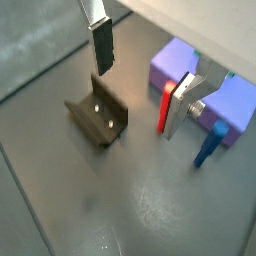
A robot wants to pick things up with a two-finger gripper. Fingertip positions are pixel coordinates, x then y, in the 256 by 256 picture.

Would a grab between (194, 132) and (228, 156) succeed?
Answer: Yes

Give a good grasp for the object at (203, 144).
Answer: [[201, 130], [223, 151]]

